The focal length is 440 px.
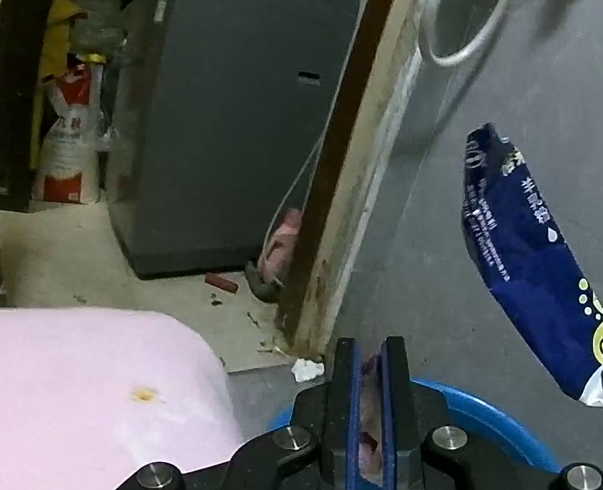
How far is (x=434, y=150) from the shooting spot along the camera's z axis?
83.9 cm

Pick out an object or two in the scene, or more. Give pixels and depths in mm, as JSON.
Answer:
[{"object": "bag", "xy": [528, 264], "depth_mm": 156}, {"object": "blue basin", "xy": [476, 418], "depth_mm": 379}, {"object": "grey appliance", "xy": [232, 112], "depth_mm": 1037}]

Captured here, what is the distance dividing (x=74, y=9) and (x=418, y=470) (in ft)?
5.266

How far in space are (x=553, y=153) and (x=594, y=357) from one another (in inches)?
22.41

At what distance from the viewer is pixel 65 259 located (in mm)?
1150

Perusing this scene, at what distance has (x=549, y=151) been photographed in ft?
2.020

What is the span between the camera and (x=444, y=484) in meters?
0.066

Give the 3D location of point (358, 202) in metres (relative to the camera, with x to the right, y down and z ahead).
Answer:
(0.114, -0.084, 0.872)

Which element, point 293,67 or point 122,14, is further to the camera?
point 122,14

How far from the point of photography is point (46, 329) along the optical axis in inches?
9.52

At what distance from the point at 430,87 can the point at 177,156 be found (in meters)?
0.605

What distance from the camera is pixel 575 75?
56.2 centimetres

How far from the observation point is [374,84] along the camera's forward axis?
30.90 inches

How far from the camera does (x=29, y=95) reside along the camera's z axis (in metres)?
1.156

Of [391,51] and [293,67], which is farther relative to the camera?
[293,67]

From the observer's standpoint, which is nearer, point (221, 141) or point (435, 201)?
point (435, 201)

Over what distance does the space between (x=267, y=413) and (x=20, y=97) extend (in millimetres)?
1191

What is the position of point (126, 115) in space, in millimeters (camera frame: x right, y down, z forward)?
(-511, -364, 1157)
